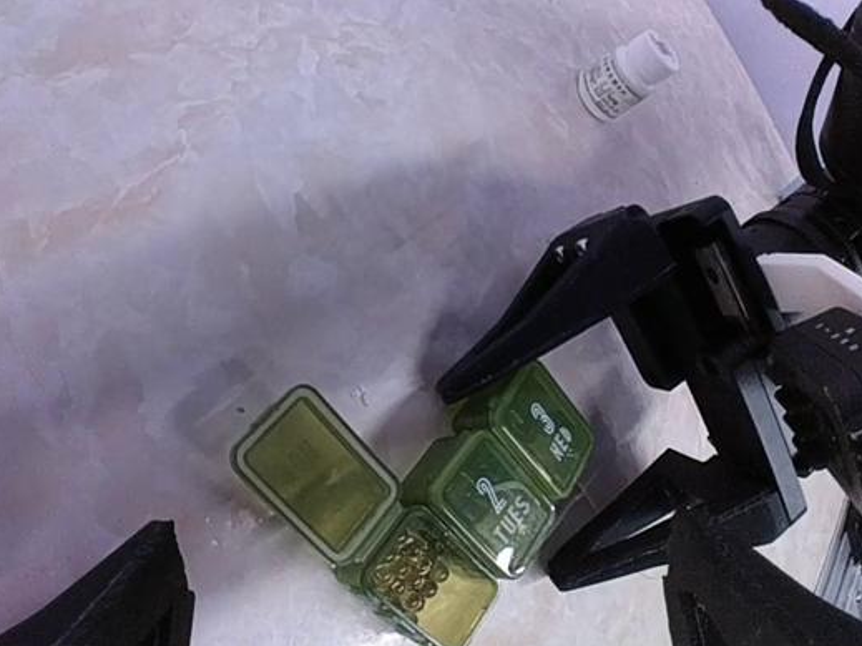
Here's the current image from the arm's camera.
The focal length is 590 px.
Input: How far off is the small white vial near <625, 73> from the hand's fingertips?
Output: About 24.8 centimetres from the small white vial near <625, 73>.
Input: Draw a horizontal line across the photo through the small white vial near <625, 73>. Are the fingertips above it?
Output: No.
